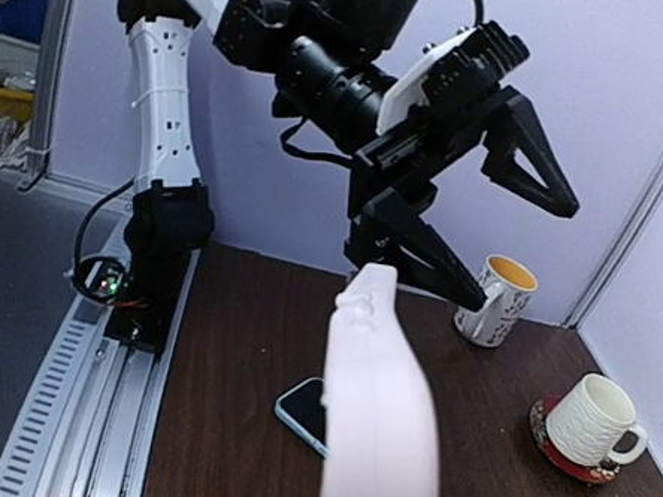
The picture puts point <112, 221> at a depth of 690 mm.
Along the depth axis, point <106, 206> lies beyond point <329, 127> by 394 mm.
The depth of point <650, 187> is 800 mm.
